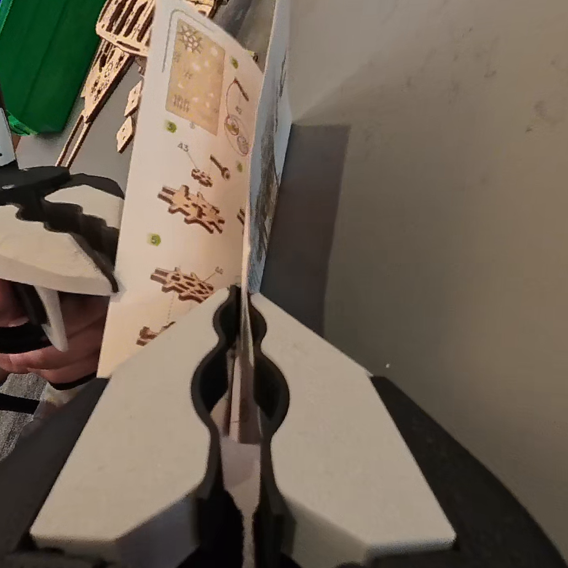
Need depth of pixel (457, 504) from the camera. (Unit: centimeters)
Looks like 6.8 cm.

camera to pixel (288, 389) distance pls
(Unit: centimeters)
It's about 9.2 cm away.

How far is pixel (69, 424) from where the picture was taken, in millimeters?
The depth is 78 mm.

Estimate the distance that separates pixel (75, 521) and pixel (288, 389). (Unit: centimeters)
Close to 4.7 cm.

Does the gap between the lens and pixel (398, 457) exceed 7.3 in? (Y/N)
N.

